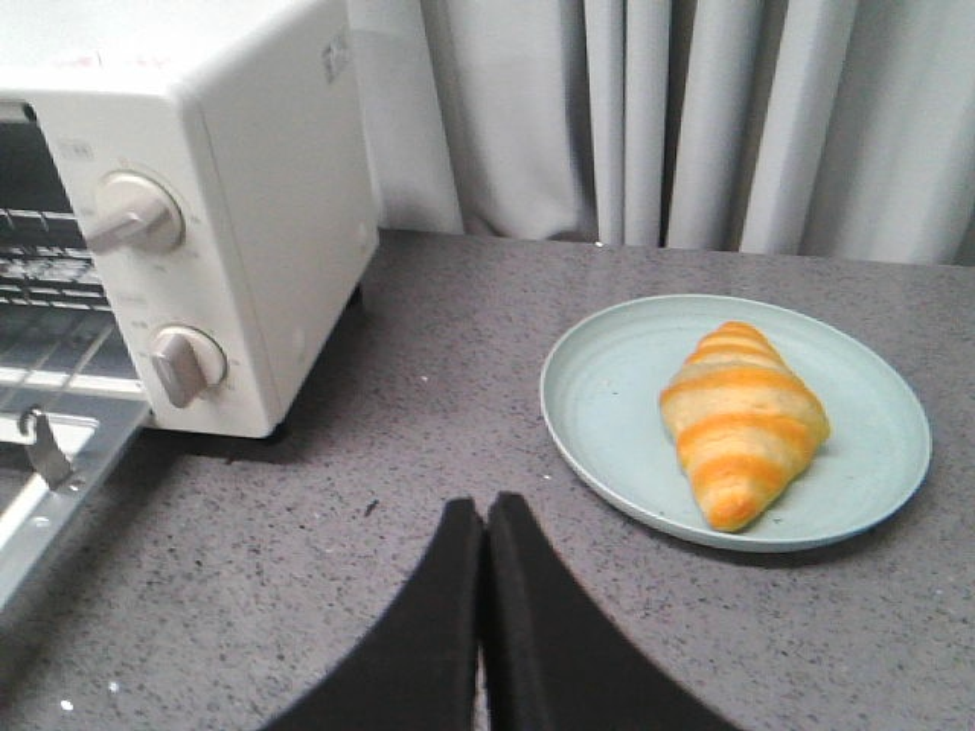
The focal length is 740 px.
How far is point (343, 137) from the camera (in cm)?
45.4
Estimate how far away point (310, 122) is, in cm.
40.4
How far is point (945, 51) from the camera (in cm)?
49.6
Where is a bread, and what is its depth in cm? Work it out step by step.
Position in the image: (747, 422)
Endpoints: (683, 367), (786, 487)
Span in pixels = sqrt((786 - 683)^2 + (487 - 367)^2) = 158 px
Physical span: about 8.0 cm
Distance from the camera = focal length * physical span / span in pixels = 740 * 8.0 / 158 = 37.5 cm
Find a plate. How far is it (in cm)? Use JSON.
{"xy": [607, 369], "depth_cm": 46.4}
